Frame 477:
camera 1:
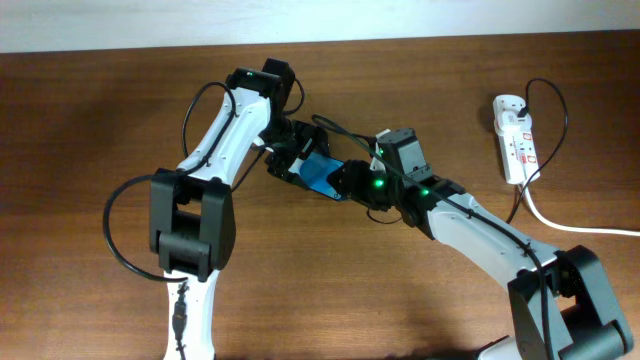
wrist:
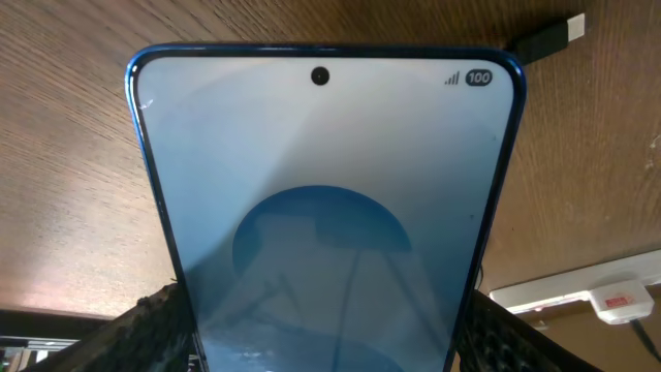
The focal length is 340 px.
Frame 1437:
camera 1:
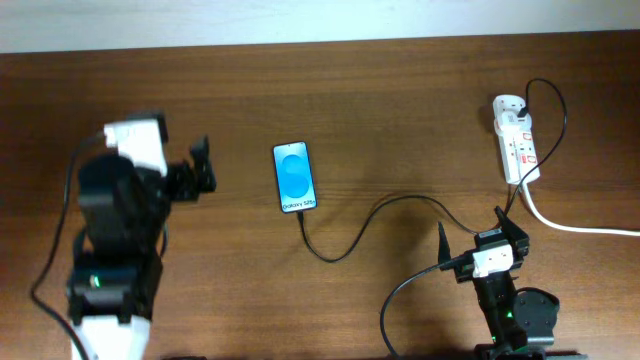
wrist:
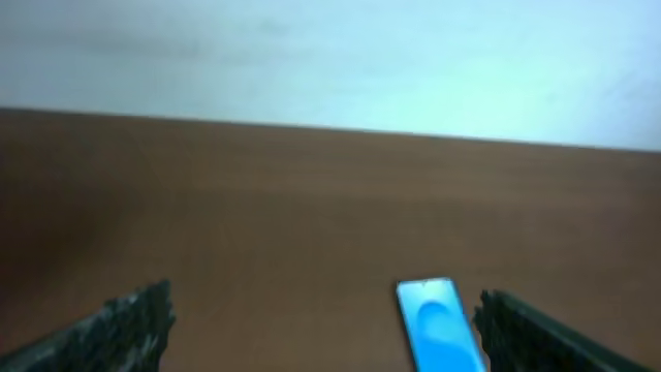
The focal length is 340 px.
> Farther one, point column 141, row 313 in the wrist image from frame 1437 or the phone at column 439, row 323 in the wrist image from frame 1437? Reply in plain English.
The phone at column 439, row 323 in the wrist image from frame 1437, it's more distant.
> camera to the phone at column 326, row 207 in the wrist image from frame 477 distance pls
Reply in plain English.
77 mm, roughly.
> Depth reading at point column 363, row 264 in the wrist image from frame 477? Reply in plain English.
Point column 363, row 264 in the wrist image from frame 477 sits about 83 mm away.
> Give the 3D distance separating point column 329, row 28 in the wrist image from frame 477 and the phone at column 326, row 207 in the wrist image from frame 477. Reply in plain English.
approx 64 mm
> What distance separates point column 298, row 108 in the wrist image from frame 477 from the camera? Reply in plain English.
I'd say 67 mm.
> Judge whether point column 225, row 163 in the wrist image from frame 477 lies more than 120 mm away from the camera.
No.
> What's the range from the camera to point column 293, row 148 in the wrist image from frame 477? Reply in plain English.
71 mm from the camera.
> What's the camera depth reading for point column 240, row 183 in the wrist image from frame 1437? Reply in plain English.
502 mm or so.
